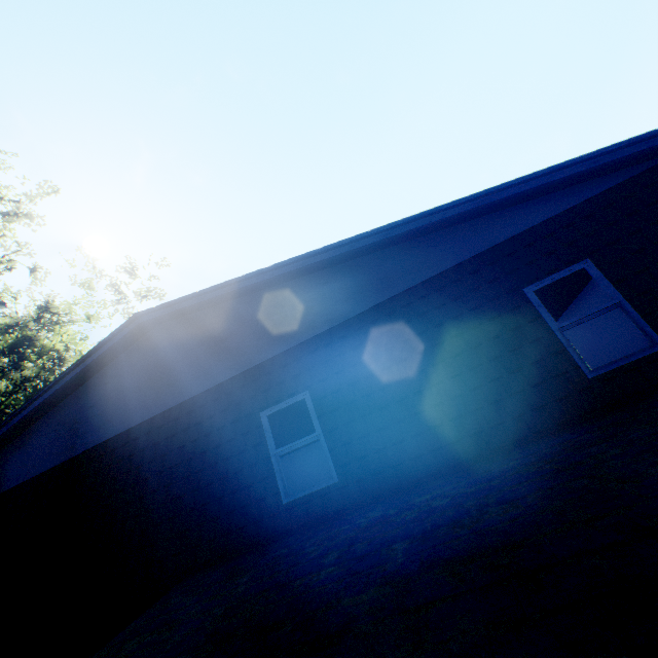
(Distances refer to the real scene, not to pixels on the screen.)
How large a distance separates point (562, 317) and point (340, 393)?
9.04m

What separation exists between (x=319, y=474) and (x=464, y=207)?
13.4m

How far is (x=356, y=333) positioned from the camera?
19.8 feet

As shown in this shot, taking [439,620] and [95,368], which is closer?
[439,620]

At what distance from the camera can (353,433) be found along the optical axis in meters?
5.47

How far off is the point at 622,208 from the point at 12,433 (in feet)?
43.9

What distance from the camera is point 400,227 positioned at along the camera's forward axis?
19.1 ft

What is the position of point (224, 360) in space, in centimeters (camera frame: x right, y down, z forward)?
(-216, 65, 682)

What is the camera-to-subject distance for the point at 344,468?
17.5 ft

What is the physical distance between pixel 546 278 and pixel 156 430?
7780mm

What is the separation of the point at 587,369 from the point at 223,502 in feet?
20.3

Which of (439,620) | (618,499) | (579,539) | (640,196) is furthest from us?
(640,196)

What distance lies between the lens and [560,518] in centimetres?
258

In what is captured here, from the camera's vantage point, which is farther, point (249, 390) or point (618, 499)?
point (249, 390)

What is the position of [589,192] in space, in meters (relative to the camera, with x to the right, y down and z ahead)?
(4.31, -2.25, 5.44)

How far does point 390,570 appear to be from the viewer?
2939 mm

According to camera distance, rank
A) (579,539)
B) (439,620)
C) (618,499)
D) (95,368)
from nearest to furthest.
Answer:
(439,620)
(579,539)
(618,499)
(95,368)

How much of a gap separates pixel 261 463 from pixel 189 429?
70.5 inches

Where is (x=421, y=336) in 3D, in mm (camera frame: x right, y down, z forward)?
(1569, 131, 5609)

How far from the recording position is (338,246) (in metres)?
6.08

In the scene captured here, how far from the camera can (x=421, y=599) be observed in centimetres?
236

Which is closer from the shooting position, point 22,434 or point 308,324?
point 308,324

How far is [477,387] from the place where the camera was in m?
5.07
